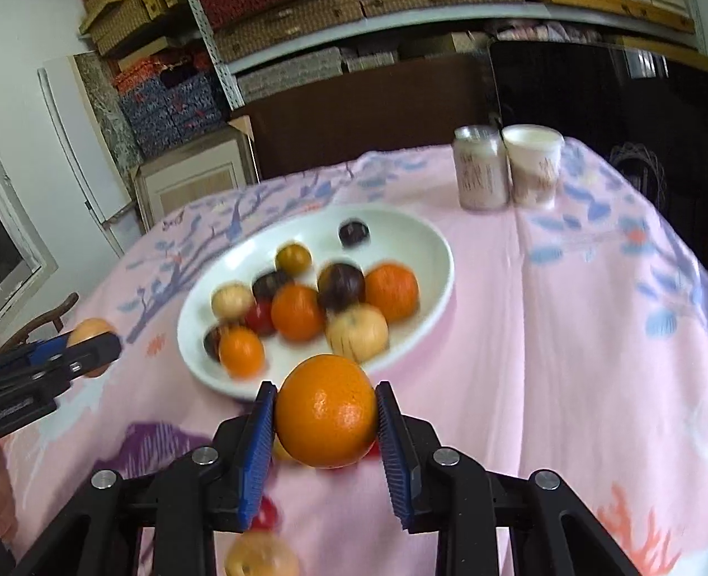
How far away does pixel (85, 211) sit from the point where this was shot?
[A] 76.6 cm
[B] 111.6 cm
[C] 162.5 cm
[B]
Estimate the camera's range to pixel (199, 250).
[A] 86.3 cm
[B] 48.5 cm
[B]
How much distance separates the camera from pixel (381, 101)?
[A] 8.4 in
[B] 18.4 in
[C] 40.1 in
[C]
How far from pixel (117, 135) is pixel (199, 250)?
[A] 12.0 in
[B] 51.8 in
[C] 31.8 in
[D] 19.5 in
[B]
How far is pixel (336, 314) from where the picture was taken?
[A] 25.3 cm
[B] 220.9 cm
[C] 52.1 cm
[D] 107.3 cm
[A]
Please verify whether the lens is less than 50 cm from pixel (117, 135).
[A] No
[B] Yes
[A]
